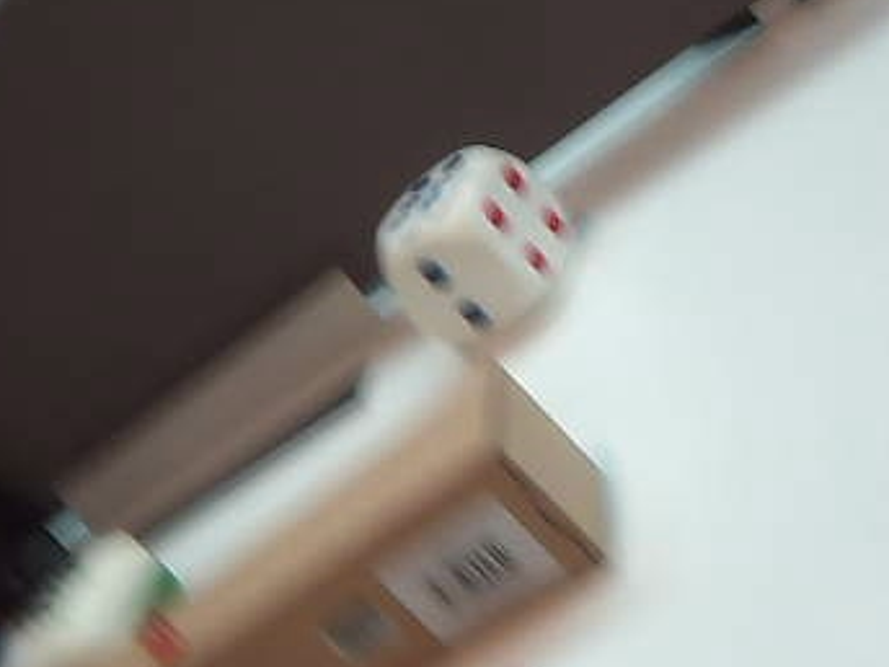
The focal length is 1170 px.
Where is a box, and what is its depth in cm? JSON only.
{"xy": [469, 528], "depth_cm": 43.0}
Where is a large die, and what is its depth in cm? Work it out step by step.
Location: (474, 241)
Edge pixels: (404, 309), (536, 186)
Size in pixels = √((536 - 404)² + (309 - 186)²) = 180 px
Real size ≈ 10.2 cm
Depth = focal length · real size / size in pixels = 1170 · 10.2 / 180 = 66.3 cm
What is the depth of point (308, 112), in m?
0.80
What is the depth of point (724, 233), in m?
0.56
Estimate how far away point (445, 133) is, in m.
0.79
